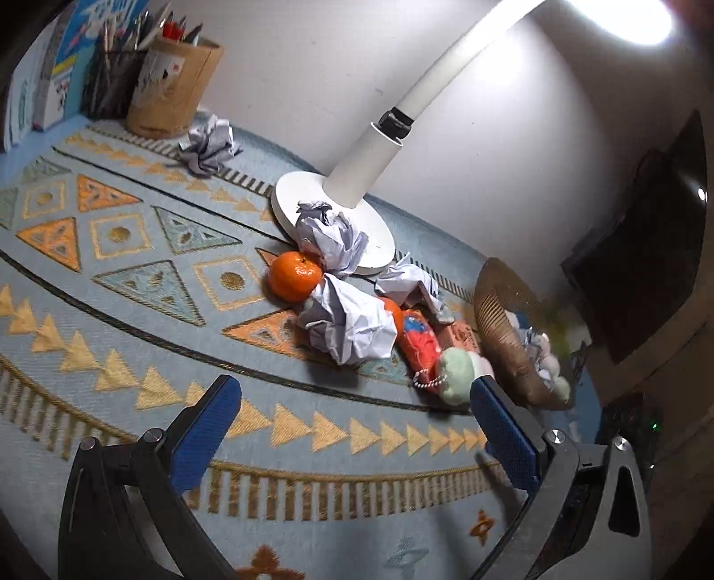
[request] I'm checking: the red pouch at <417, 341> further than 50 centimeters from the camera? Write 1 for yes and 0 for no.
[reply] 0
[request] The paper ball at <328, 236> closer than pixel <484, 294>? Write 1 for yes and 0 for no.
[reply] 1
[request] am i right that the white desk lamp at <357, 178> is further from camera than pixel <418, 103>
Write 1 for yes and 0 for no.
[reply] 1
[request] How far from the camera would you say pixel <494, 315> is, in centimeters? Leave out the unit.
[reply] 29.4
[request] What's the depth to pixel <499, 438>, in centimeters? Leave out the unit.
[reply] 7.8
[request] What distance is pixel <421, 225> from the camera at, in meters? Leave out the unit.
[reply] 0.430
